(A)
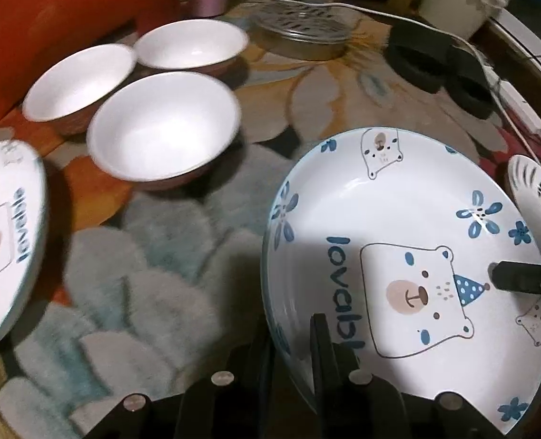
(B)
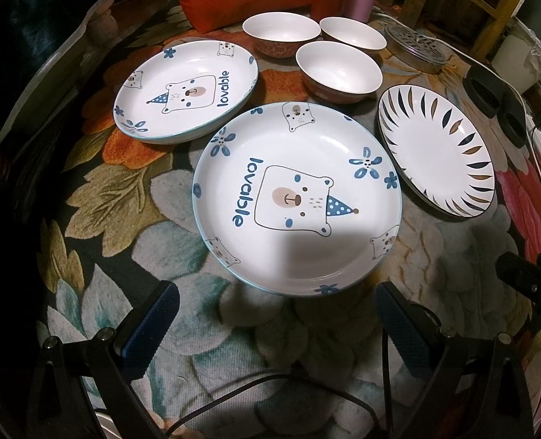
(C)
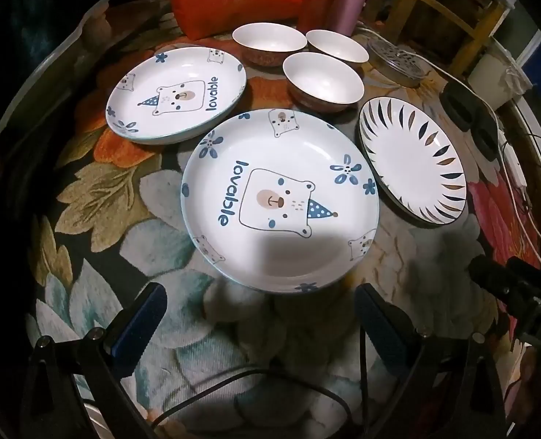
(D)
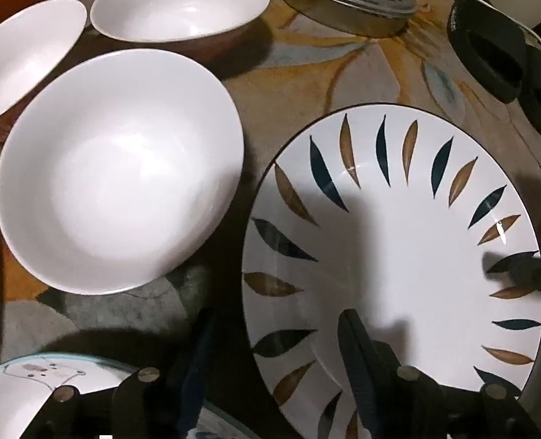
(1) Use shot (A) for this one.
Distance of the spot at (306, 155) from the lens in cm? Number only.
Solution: 14.3
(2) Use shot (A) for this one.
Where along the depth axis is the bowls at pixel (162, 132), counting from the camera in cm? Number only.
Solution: 22.6
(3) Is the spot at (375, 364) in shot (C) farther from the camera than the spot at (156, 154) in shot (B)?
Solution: no
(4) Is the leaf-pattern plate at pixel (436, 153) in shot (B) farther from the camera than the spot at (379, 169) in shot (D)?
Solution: yes
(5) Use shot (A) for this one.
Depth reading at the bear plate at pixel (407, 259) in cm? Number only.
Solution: 15.6
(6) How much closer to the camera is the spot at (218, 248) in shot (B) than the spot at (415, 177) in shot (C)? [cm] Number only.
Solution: 7.8
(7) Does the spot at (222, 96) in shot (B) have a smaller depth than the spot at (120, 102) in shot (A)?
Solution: no
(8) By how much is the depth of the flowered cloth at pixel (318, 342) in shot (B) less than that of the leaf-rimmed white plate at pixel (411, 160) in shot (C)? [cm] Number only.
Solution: 8.0
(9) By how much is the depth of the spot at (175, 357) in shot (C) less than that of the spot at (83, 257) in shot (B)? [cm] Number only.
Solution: 3.2
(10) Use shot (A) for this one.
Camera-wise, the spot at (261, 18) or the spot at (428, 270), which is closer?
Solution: spot at (428, 270)
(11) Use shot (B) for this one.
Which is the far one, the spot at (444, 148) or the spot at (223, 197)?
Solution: spot at (444, 148)
